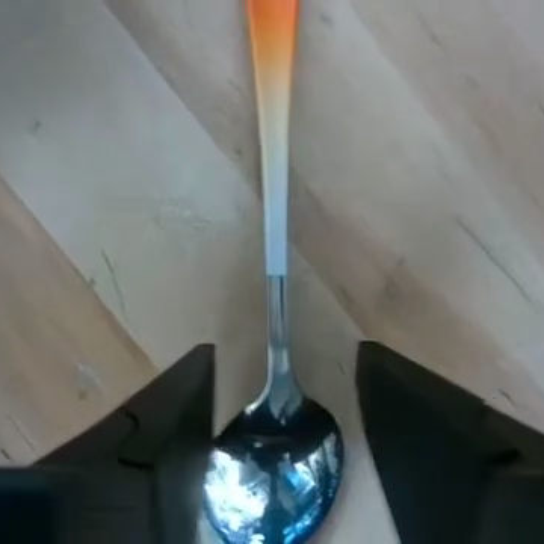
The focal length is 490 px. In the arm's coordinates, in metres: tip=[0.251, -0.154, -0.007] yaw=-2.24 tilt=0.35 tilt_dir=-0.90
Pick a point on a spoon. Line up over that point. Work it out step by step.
Spoon: pixel (275, 302)
Spot straight below the gripper: (284, 357)
Error right in the image ≈ -0.001 m
Error up in the image ≈ 0.013 m
Image right, in the arm's axes = (cos(yaw), sin(yaw)) = (cos(-2.24), sin(-2.24)) = (-0.620, -0.784)
Image up, in the arm's axes = (-sin(yaw), cos(yaw)) = (0.784, -0.620)
Move = error right × image right + error up × image up = -0.001 × (-0.620, -0.784) + 0.013 × (0.784, -0.620) = (0.011, -0.007) m
Goal = tip + move = (0.251, -0.154) + (0.011, -0.007) = (0.262, -0.161) m
Distance to move = √(0.011² + (-0.007)²) = 0.013 m
Lined up before the move (within 0.02 m)? 0.013 < 0.02, so yes
